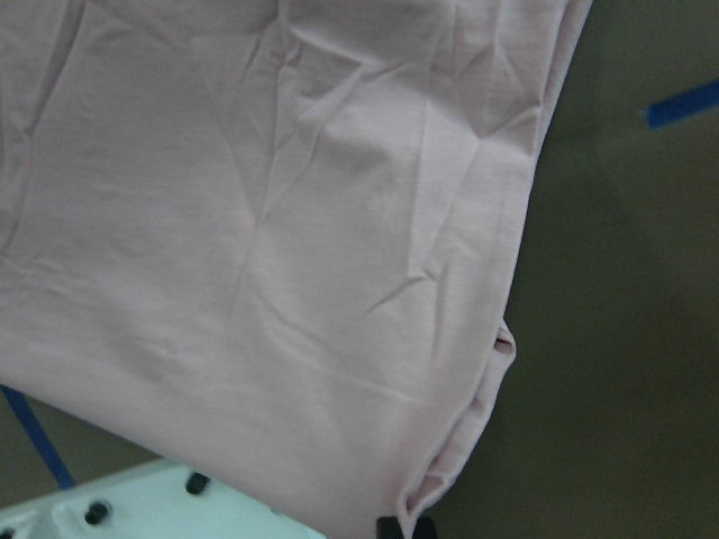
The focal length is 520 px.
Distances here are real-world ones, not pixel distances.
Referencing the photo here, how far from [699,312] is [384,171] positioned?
0.152 m

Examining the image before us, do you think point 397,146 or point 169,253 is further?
point 169,253

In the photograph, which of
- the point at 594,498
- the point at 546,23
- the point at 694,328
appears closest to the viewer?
the point at 546,23

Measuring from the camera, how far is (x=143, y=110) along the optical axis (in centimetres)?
23.9

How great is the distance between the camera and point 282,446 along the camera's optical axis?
0.225 metres

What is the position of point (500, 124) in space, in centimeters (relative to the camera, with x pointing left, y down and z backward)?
(-5.9, -6.1, -22.0)

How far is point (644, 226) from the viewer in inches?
8.81

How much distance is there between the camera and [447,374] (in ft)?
0.692

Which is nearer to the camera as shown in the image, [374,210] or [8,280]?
[374,210]

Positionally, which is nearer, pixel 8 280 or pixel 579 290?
pixel 579 290

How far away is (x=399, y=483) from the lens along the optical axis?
7.98 inches

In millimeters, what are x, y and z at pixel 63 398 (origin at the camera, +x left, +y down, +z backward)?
(147, 64, -256)

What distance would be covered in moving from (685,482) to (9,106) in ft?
1.195

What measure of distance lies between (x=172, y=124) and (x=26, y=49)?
0.235 ft

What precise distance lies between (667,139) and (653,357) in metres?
0.096

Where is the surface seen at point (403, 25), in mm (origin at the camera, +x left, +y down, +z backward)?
(-18, -100, -214)

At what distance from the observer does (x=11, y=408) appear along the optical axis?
0.922 feet

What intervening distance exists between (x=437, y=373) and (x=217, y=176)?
0.133m

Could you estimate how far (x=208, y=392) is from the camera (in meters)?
0.241

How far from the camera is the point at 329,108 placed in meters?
0.224

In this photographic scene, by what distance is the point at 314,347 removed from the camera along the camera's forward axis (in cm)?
23.0

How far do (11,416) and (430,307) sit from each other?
23.8 centimetres

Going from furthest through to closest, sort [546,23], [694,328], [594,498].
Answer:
[594,498] > [694,328] > [546,23]
